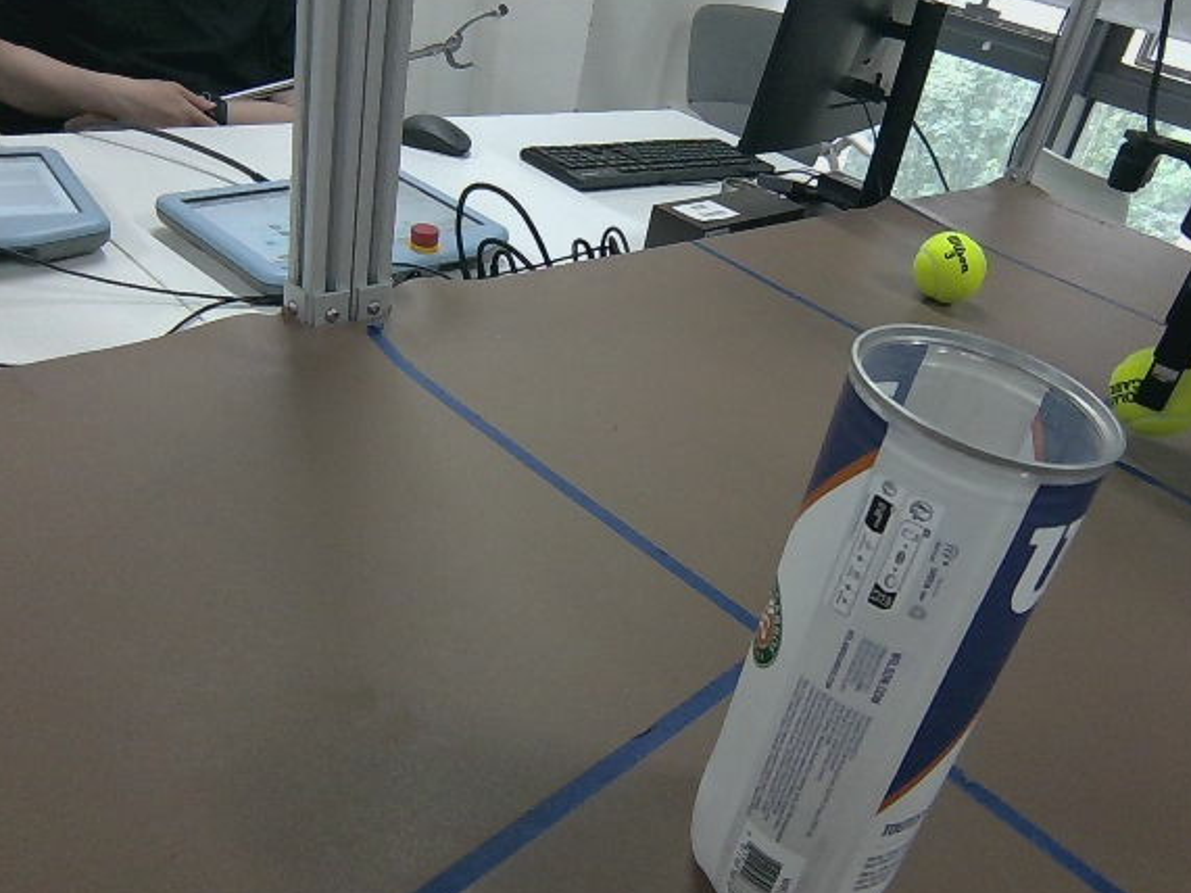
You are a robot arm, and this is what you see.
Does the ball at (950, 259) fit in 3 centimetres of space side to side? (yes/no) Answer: no
